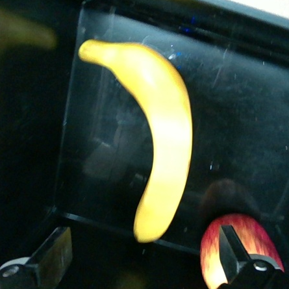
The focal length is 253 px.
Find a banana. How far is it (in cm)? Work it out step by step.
Pixel: (157, 146)
Edges: (123, 43), (176, 211)
Apparent size = sqrt((176 - 123)^2 + (211 - 43)^2) = 176 px
True size ≈ 14.7 cm
Depth = focal length * true size / apparent size = 253 * 14.7 / 176 = 21.1 cm
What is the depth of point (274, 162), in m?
0.236
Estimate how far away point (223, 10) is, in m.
0.120
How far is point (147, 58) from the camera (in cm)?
18.5
